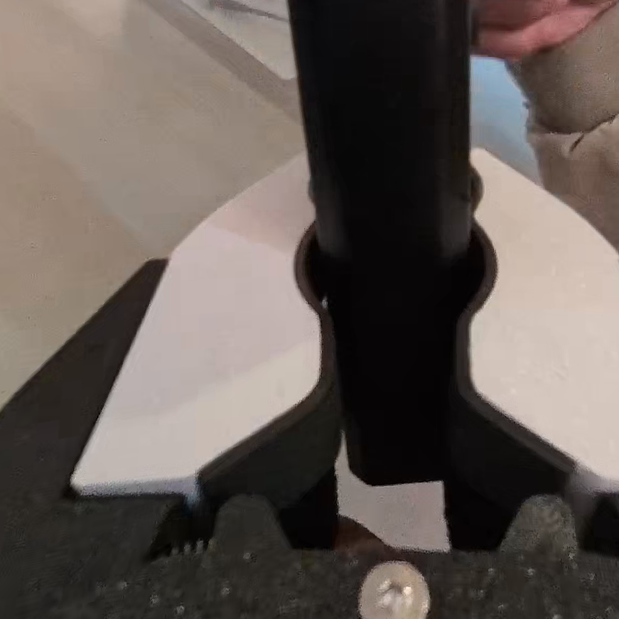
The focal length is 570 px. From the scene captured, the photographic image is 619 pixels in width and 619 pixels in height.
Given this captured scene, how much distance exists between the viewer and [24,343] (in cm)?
20.1

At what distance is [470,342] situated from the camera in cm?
7.8

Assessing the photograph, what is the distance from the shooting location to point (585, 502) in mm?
63

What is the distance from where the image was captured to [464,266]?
0.088 meters

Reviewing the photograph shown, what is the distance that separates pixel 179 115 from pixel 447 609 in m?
0.287

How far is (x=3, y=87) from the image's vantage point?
26.1 centimetres

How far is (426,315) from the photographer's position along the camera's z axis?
0.292ft

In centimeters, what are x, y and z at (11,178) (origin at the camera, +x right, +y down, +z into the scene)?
(-11.0, -5.4, 23.5)

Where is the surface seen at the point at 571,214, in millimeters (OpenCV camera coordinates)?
(48, -17, 95)

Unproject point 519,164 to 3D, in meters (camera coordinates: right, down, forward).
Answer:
(0.177, -0.121, 0.440)

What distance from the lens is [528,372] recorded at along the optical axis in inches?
2.87

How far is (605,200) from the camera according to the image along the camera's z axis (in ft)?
1.027

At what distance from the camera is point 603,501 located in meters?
0.062
